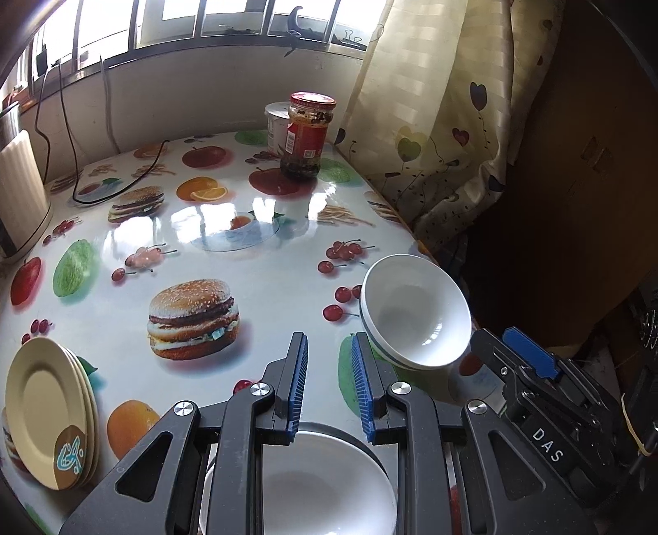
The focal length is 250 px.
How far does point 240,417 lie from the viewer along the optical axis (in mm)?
62

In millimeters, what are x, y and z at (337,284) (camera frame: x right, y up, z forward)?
(11, -9, 274)

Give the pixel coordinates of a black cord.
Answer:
(127, 187)

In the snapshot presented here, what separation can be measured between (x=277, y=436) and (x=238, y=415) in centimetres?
1.3

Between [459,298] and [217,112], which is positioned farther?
[217,112]

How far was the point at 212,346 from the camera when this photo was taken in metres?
0.20

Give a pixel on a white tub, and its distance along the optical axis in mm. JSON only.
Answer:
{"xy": [276, 126], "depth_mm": 366}

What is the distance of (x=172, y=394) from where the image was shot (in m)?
0.17

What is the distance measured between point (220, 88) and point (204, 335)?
19.12 inches

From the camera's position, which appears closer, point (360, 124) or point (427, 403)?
point (427, 403)

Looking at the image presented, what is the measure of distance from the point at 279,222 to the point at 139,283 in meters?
0.19

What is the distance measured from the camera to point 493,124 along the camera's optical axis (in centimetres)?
35.4

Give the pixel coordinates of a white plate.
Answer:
(325, 485)

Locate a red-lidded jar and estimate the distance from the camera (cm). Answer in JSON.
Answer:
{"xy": [306, 136], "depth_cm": 31.9}

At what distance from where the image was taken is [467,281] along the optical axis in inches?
33.77

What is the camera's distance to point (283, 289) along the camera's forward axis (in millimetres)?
256

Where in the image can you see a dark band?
(368, 337)

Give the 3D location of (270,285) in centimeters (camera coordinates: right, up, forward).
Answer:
(-5.8, -1.0, 25.5)

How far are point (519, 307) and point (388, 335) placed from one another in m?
0.83

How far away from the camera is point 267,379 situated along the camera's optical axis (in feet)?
0.28

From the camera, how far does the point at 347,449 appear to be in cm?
12.0

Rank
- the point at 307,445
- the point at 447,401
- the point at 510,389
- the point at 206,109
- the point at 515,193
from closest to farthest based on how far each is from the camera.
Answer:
1. the point at 510,389
2. the point at 307,445
3. the point at 447,401
4. the point at 206,109
5. the point at 515,193
